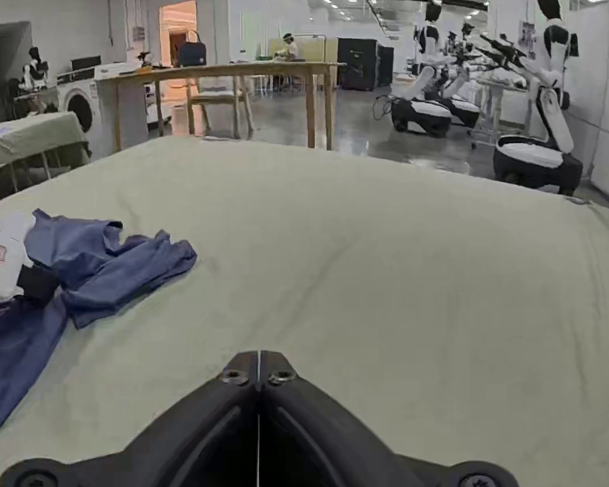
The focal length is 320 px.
Need depth of the surface at x=64, y=352 from the camera. Measure in cm. Format: JSON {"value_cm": 28}
Need depth of the surface at x=29, y=288 from the camera. Measure in cm. Format: JSON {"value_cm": 28}
Need depth of the surface at x=528, y=185 from the camera. Measure in cm. Format: JSON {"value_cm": 198}
Need depth of the surface at x=17, y=70 from the camera. Measure in cm. Format: JSON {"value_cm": 402}
Need depth of the surface at x=140, y=233 from the camera. Measure in cm. Format: JSON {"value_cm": 53}
Need depth of the surface at x=121, y=100 from the camera. Measure in cm. Format: JSON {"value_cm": 213}
Work out how far the surface at x=140, y=233 is from the surface at x=17, y=70. Measure in cm. Format: JSON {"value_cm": 728}
Tell me if the surface at x=38, y=14 is beyond 200 cm from the camera. Format: JSON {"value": true}
